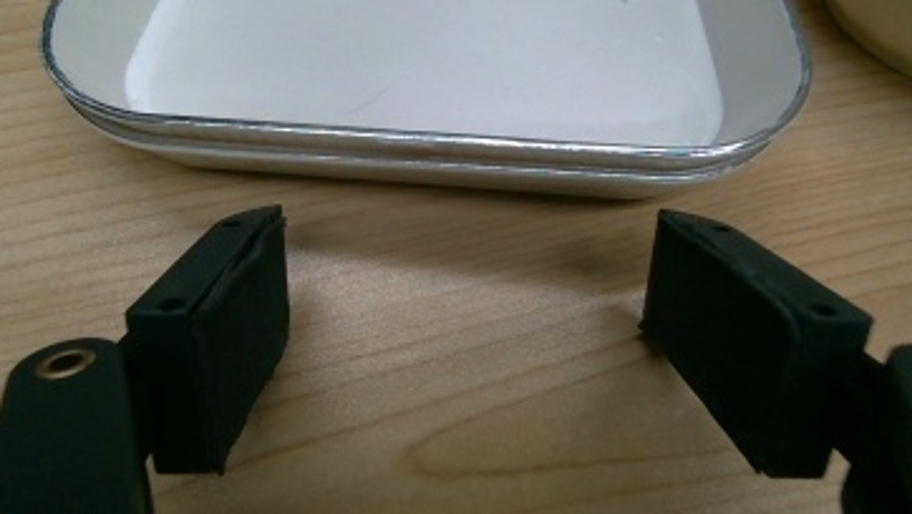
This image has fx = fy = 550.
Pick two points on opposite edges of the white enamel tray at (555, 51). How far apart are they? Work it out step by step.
Real size ≈ 14.8 cm
Edge pixels: (44, 52), (804, 52)
Apparent size = 804 - 44 = 760 px
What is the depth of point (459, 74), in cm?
12.9
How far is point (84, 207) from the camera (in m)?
0.117
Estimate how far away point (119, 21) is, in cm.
12.7
